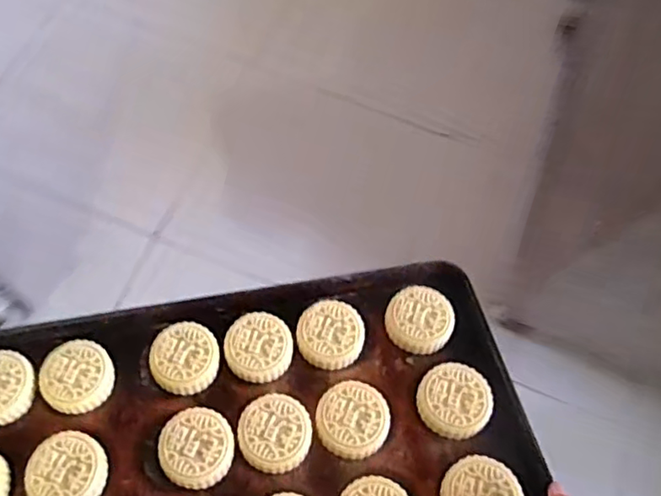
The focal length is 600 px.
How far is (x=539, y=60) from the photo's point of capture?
173.0 centimetres

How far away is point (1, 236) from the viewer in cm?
147.3

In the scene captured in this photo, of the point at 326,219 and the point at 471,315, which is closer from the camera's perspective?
the point at 471,315

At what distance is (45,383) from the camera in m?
0.59

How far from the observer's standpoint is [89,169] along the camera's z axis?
1566 mm

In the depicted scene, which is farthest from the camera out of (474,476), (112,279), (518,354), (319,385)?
(518,354)

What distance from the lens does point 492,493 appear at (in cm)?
55.9

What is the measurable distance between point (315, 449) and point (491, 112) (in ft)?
4.64

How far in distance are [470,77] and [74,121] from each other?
115.1 centimetres

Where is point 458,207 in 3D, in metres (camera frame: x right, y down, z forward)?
(0.372, -0.117, 1.778)

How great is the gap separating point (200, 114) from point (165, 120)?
0.10 meters

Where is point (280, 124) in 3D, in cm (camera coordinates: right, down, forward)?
(-15.2, -37.0, 178.5)

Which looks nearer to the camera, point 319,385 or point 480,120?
point 319,385

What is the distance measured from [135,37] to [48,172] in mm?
499

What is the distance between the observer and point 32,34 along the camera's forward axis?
68.44 inches

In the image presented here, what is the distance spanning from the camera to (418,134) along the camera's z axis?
1.85 m

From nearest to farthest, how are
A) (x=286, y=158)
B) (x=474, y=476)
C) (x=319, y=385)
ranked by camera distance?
(x=474, y=476), (x=319, y=385), (x=286, y=158)

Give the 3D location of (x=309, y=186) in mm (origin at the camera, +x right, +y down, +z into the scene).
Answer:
(-62, -179, 1752)

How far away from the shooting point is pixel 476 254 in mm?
1696

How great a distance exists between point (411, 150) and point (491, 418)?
1.33 m

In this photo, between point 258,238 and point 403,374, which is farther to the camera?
point 258,238

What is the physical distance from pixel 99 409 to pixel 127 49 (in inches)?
55.30

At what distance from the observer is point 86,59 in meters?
1.71
